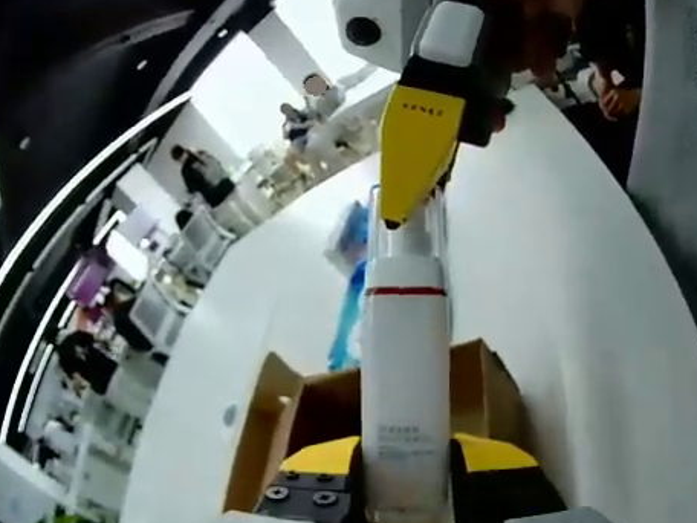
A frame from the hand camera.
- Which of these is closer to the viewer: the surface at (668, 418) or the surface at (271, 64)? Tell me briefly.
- The surface at (668, 418), it seems.
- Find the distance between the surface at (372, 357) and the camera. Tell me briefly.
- 9.9 cm or so.
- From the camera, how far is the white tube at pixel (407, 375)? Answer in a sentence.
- I'd estimate 9.5 cm.
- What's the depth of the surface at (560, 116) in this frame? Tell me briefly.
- Roughly 42.7 cm.
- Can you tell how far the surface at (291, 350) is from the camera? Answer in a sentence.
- The surface at (291, 350) sits about 46.2 cm away.
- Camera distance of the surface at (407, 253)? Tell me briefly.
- 10.7 cm from the camera.
